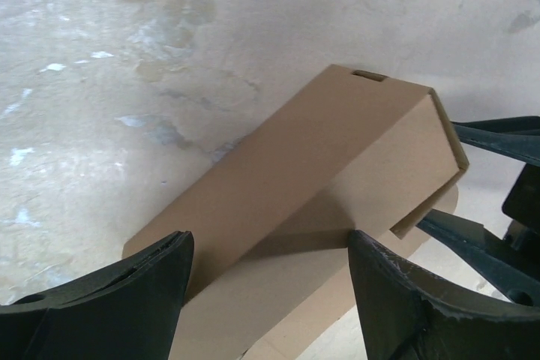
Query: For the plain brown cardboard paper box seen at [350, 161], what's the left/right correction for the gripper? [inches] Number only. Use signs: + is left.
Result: -1.3
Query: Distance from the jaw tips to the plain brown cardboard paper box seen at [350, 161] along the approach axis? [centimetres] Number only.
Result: 1.4
